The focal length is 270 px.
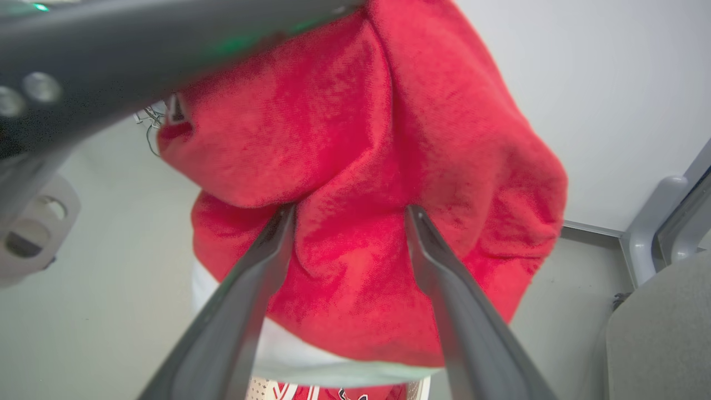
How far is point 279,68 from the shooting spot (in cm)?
7.5

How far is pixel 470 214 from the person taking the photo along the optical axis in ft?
0.334

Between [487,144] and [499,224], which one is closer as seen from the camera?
[487,144]

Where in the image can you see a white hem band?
(333, 361)

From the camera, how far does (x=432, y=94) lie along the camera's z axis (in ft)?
0.277

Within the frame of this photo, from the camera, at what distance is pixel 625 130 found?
456mm

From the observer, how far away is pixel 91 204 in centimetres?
105.8

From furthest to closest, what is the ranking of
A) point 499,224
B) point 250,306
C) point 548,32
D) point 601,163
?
1. point 601,163
2. point 548,32
3. point 499,224
4. point 250,306

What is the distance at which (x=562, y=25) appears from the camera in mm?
407

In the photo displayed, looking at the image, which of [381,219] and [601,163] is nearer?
[381,219]

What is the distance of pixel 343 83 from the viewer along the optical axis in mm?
83

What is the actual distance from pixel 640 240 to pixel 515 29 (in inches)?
20.17

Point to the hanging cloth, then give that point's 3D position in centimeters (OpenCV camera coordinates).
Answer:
(355, 166), at (0.1, -1.1, 9.0)

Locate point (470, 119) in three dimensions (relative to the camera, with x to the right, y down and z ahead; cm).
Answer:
(3.8, -2.5, 8.7)

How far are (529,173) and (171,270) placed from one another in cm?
89.9

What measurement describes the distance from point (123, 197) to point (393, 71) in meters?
1.351

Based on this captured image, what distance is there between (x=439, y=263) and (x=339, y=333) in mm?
55

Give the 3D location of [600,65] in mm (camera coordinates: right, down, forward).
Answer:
(398, -215, 417)

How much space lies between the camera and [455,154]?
0.293ft
